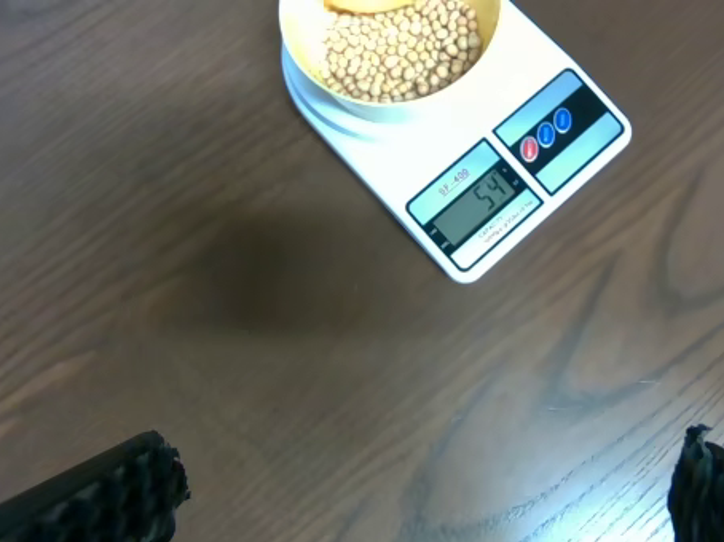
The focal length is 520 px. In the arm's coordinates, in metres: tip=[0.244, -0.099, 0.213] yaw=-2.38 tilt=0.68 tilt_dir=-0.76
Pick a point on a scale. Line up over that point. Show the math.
Scale: at (474, 158)
Spot straight below the gripper: (441, 425)
Offset right in the picture ≈ 0.019 m
Offset up in the picture ≈ 0.160 m
Picture right, in the arm's axes = (cos(yaw), sin(yaw)) = (cos(-2.38), sin(-2.38)) = (-0.724, -0.690)
Picture up, in the arm's axes = (-sin(yaw), cos(yaw)) = (0.690, -0.724)
Move = offset right × picture right + offset up × picture up = 0.019 × (-0.724, -0.690) + 0.160 × (0.690, -0.724) = (0.097, -0.129) m
Goal = tip + move = (0.244, -0.099) + (0.097, -0.129) = (0.341, -0.228) m
Length of the move = √(0.097² + (-0.129)²) = 0.161 m
Lined up before moving (within 0.02 m)? 0.161 ≥ 0.02, so no
